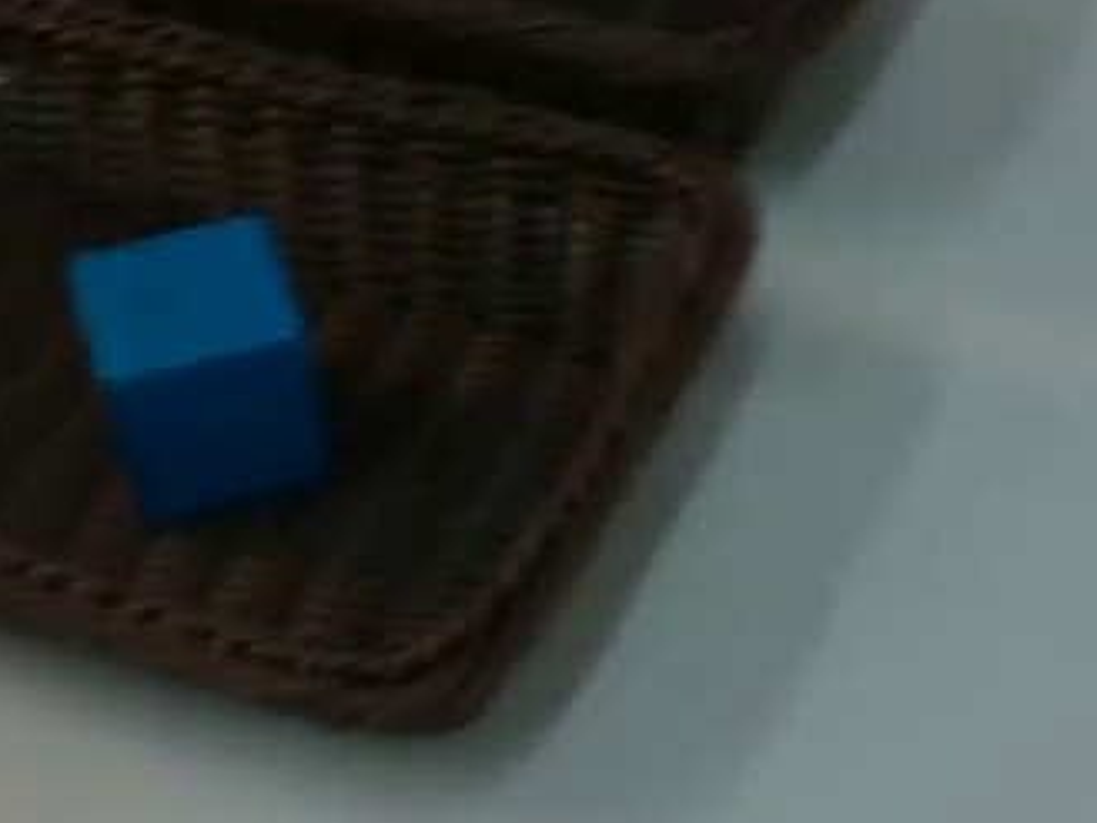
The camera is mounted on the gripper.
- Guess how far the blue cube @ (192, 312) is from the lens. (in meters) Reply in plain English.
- The blue cube @ (192, 312) sits 0.49 m from the camera.
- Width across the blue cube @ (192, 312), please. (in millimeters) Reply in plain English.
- A gripper closing on the blue cube @ (192, 312) needs an opening of about 49 mm.
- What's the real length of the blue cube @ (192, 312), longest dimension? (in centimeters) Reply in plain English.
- The maximum extent of the blue cube @ (192, 312) is roughly 7 cm.
